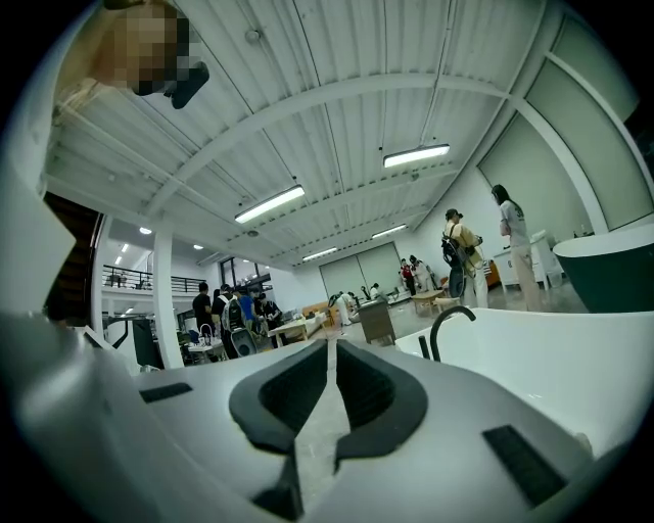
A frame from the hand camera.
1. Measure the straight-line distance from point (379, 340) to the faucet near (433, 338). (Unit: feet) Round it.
About 8 feet
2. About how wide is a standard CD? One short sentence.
A standard CD is about 12 centimetres across.
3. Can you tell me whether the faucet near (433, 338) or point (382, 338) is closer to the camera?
The faucet near (433, 338)
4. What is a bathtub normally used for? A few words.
Bathing in water
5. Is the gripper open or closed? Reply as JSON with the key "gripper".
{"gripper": "open"}
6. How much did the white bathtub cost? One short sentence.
I can't tell the bathtub's price from the photo.
